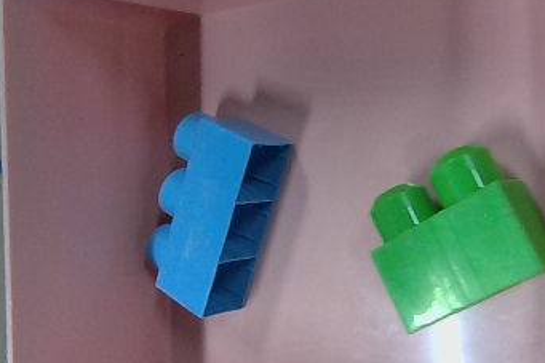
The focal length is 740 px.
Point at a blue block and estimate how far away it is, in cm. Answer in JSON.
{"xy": [221, 199], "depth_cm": 37.1}
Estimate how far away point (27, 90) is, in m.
0.372
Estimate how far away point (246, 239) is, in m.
0.390
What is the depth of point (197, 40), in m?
0.419
